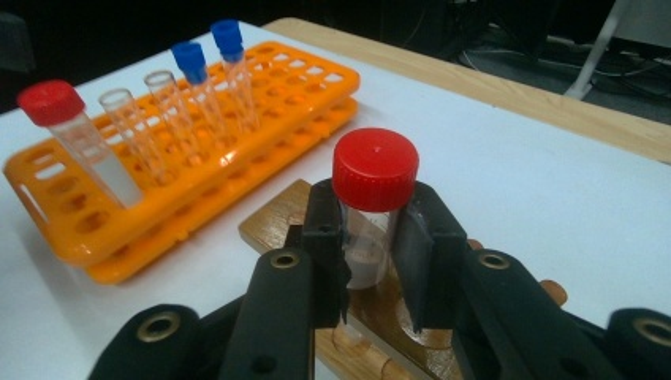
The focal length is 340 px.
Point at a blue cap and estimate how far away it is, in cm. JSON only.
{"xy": [187, 51], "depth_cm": 18.7}
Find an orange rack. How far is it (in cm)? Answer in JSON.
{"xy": [105, 238], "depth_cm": 18.2}
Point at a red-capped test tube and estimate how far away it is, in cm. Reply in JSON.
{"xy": [375, 157], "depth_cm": 6.8}
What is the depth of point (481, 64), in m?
1.685
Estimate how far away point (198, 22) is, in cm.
113.2
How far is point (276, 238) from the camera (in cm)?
12.8
